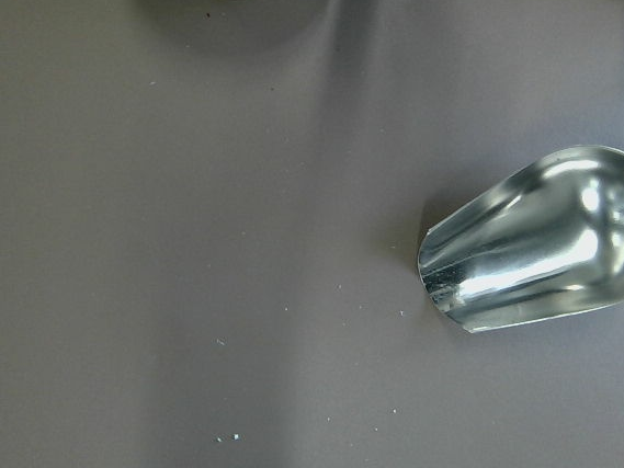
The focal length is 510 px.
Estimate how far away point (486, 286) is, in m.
0.32
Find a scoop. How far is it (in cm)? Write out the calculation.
Pixel: (548, 239)
Opposite edges: (546, 156), (581, 312)
Span in pixels = sqrt((581 - 546)^2 + (312 - 156)^2) = 160 px
Physical span: about 10.1 cm
Depth = focal length * physical span / span in pixels = 510 * 10.1 / 160 = 32.2 cm
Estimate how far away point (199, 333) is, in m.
0.33
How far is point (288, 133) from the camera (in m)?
0.33
